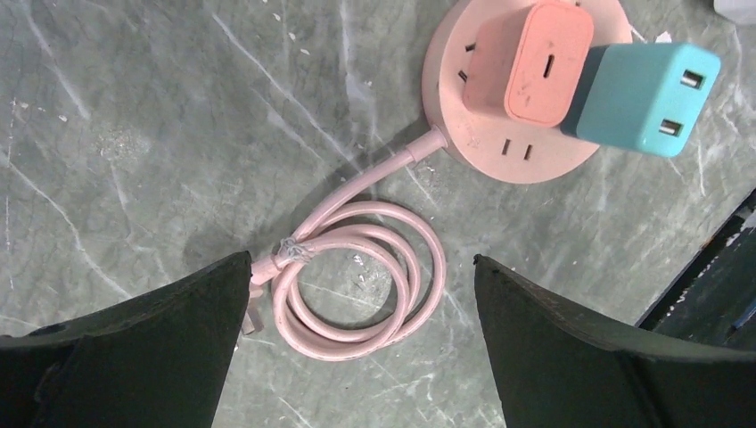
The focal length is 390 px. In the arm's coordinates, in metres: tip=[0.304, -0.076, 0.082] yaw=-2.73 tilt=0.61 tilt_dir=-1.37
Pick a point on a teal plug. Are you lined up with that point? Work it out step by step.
Teal plug: pixel (646, 82)
Going straight down, the gripper lands at: (348, 213)
Error right in the image: about 0.108 m
Error up in the image: about 0.068 m
Image right, in the arm's axes = (cos(yaw), sin(yaw)) = (cos(-2.73), sin(-2.73)) = (-0.916, -0.400)
Image up, in the arm's axes = (-sin(yaw), cos(yaw)) = (0.400, -0.916)
Move = error right * image right + error up * image up = 0.108 * (-0.916, -0.400) + 0.068 * (0.400, -0.916) = (-0.072, -0.105) m
New position = tip + move = (0.304, -0.076) + (-0.072, -0.105) = (0.232, -0.181) m
Distance to move = sqrt((-0.072)^2 + (-0.105)^2) = 0.127 m
Lined up (within 0.02 m)? 0.127 >= 0.02, so no
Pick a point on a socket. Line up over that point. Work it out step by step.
Socket: pixel (523, 153)
Going straight down, the gripper lands at: (348, 213)
Error right in the image: about 0.087 m
Error up in the image: about 0.035 m
Image right, in the arm's axes = (cos(yaw), sin(yaw)) = (cos(-2.73), sin(-2.73)) = (-0.916, -0.400)
Image up, in the arm's axes = (-sin(yaw), cos(yaw)) = (0.400, -0.916)
Move = error right * image right + error up * image up = 0.087 * (-0.916, -0.400) + 0.035 * (0.400, -0.916) = (-0.066, -0.067) m
New position = tip + move = (0.304, -0.076) + (-0.066, -0.067) = (0.238, -0.143) m
Distance to move = sqrt((-0.066)^2 + (-0.067)^2) = 0.094 m
Lined up to begin with (within 0.02 m)? 0.094 >= 0.02, so no
